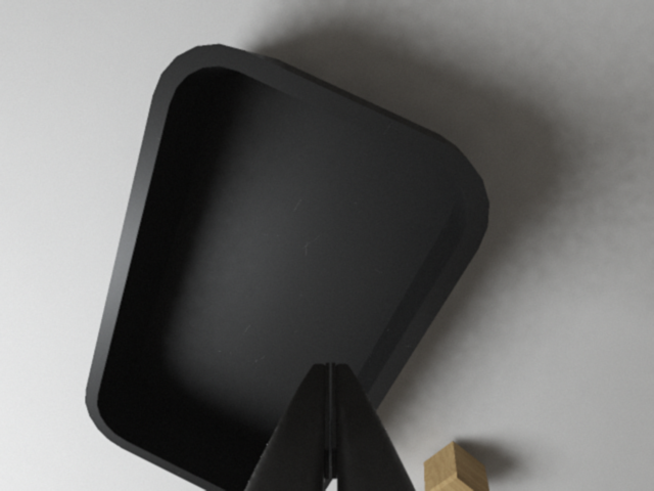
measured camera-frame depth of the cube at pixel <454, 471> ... 0.21 metres.
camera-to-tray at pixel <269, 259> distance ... 0.21 metres.
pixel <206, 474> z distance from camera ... 0.22 metres.
